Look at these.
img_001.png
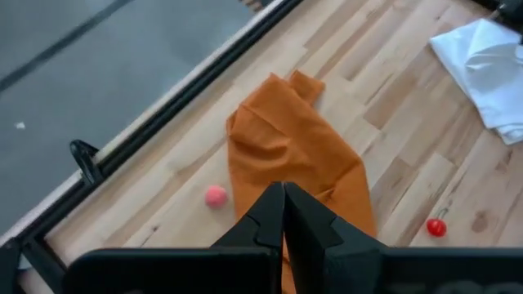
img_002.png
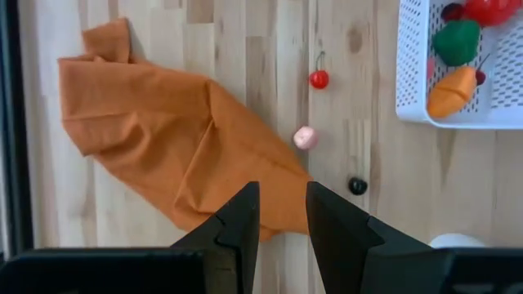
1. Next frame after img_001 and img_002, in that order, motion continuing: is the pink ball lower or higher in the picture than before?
higher
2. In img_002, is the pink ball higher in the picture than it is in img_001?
yes
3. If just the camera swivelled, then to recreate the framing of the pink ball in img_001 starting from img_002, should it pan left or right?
right
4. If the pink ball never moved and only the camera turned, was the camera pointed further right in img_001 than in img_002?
yes
